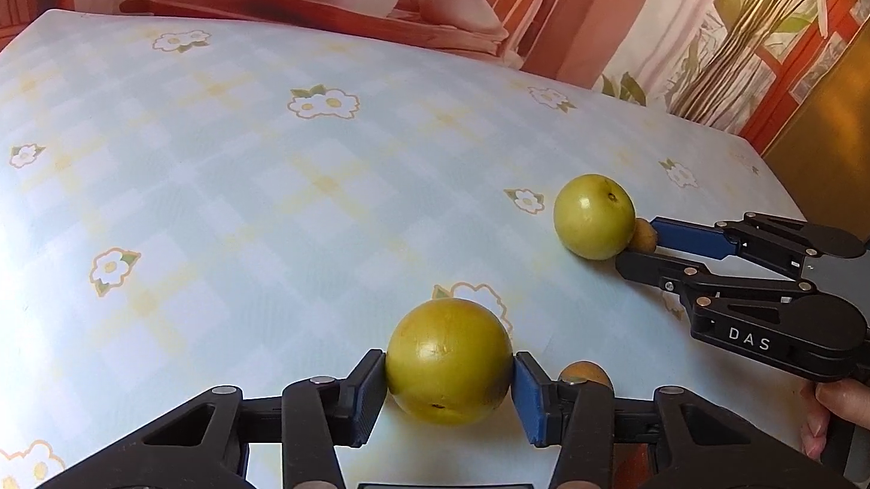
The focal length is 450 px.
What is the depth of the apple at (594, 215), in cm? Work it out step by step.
Physical span ≈ 4.7 cm
Edges: (594, 174), (594, 260)
Span in pixels = 260 − 174 = 86 px
Distance from the camera = focal length × physical span / span in pixels = 450 × 4.7 / 86 = 24.6 cm
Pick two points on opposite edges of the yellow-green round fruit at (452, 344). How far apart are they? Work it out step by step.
Physical span ≈ 4.1 cm
Edges: (435, 424), (463, 299)
Span in pixels = √((463 − 435)² + (424 − 299)²) = 128 px
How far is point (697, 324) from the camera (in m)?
0.181
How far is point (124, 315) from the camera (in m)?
0.148
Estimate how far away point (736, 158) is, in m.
0.465
